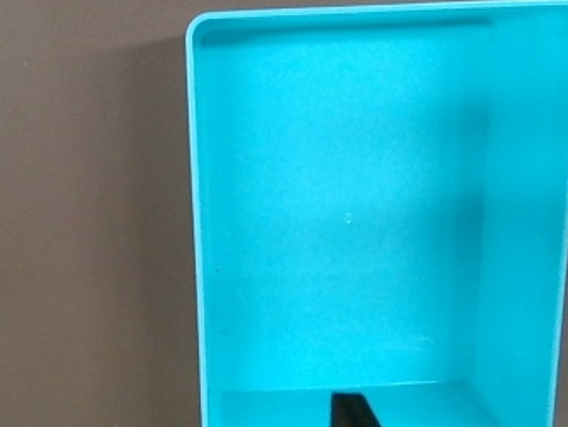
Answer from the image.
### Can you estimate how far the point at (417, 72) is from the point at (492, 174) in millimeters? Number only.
98

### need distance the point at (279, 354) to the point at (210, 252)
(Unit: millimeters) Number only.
106

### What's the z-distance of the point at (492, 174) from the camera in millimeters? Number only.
531

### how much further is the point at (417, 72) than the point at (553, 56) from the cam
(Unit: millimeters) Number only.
80

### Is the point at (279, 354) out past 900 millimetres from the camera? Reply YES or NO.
NO

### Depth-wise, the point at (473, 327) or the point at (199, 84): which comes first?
point at (199, 84)

